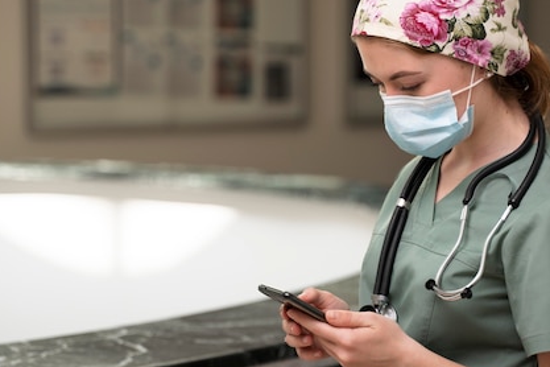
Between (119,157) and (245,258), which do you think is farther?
(119,157)

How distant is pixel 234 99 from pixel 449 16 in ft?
26.0

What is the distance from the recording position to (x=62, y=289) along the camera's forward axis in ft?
18.9

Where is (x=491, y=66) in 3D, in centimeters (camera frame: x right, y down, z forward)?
(35, -19, 202)

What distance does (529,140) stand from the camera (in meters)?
2.07

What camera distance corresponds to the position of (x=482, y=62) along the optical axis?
1999 millimetres

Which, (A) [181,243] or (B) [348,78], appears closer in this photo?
(A) [181,243]

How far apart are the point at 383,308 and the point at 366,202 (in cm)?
319

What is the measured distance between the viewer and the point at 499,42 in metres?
2.01

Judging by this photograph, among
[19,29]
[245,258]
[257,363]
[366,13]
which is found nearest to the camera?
[366,13]

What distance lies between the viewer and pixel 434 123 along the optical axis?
2.00 meters

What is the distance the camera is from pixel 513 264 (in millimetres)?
1949

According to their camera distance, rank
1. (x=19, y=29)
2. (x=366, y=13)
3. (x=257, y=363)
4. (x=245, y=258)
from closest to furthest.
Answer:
(x=366, y=13) → (x=257, y=363) → (x=245, y=258) → (x=19, y=29)

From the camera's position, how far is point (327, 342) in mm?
1978

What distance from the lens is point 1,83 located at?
8.95 meters

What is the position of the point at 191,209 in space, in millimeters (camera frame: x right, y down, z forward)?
(-385, 119, 5805)

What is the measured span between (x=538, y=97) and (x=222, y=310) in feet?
4.02

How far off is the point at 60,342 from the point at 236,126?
7.18 meters

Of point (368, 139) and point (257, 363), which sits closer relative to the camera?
point (257, 363)

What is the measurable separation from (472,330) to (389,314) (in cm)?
16

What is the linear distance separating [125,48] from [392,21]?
25.0 feet

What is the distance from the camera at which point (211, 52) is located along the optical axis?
977 cm

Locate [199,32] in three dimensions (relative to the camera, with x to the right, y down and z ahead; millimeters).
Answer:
(-582, -1170, 9721)
